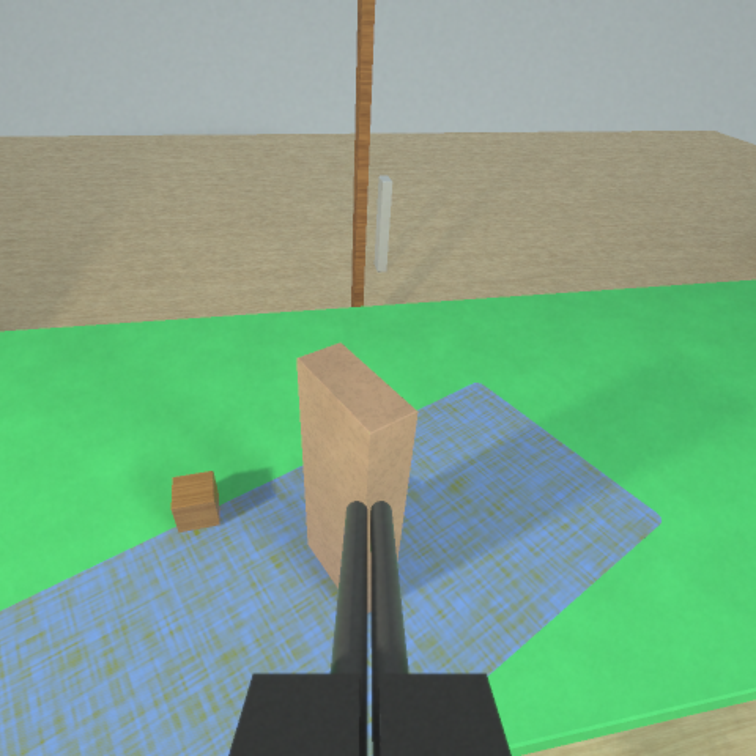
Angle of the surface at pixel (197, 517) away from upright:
0 degrees
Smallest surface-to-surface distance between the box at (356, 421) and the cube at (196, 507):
8.9 cm
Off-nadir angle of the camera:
51 degrees
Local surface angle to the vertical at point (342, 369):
90 degrees
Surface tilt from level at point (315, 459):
90 degrees
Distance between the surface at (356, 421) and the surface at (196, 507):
24.7 cm
